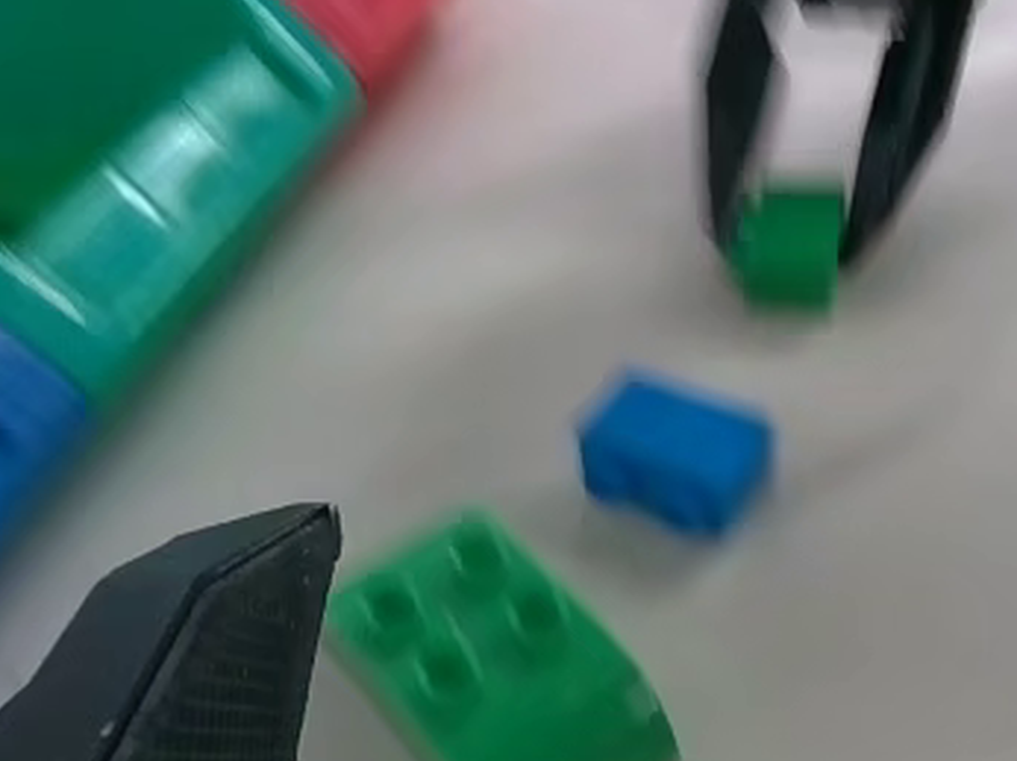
[request] Looking at the picture, what's the actual width of the blue brick @ 671,453?
[reply] about 25 millimeters
[request] Work out how long the blue brick @ 671,453 is.
[reply] about 36 millimeters
